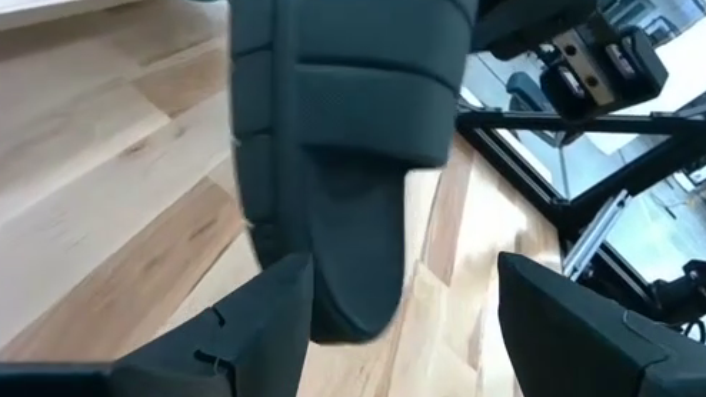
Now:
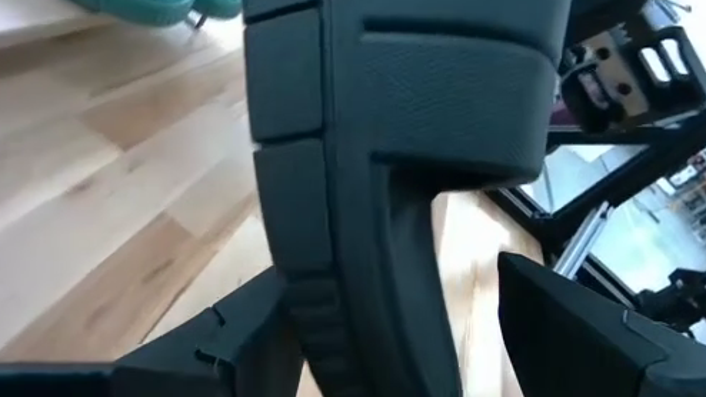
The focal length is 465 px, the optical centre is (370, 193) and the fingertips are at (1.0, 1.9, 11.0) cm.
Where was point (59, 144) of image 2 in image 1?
[116, 108]
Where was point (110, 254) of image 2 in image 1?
[162, 212]
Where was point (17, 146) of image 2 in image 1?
[82, 107]
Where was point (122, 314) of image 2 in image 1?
[172, 267]
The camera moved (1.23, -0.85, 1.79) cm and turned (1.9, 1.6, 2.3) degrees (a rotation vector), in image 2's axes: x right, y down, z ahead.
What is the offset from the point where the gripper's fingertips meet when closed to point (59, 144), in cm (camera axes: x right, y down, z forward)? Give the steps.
Match in image 1: (116, 108)
Lens distortion: small
With the camera's turn undone = (116, 108) rotated by (-1.9, -1.6, -2.3) degrees = (97, 133)
Parallax in x = 97 - 59 = 38 px
Pixels from centre = 97 - 370 = -273 px
Depth = (focal length × move right - pixels from centre × move ahead) / parallax = (465 × 1.23 - (-273) × 1.79) / 38 = (571.95 - (-488.67)) / 38 = 1060.62 / 38 = 27.9 cm
Right of the camera ≈ -18.9 cm
Down from the camera ≈ -3.0 cm
Offset = (right, down, depth) - fingertips = (-18.9, -3.0, 27.9) - (1.0, 1.9, 11.0) = (-19.9, -4.9, 16.9) cm
Is that point where the fingertips would close? no
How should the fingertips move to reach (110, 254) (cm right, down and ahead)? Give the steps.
Match in image 1: (162, 212)
Lens distortion: small
With the camera's turn undone = (162, 212) rotated by (-1.9, -1.6, -2.3) degrees = (147, 237)
Parallax in x = 147 - 110 = 37 px
Pixels from centre = 147 - 370 = -223 px
Depth = (focal length × move right - pixels from centre × move ahead) / parallax = (465 × 1.23 - (-223) × 1.79) / 37 = (571.95 - (-399.17)) / 37 = 971.12 / 37 = 26.2 cm
Right of the camera ≈ -14.8 cm
Down from the camera ≈ 3.5 cm
Offset = (right, down, depth) - fingertips = (-14.8, 3.5, 26.2) - (1.0, 1.9, 11.0) = (-15.8, 1.6, 15.2) cm
Is that point where the fingertips would close? no
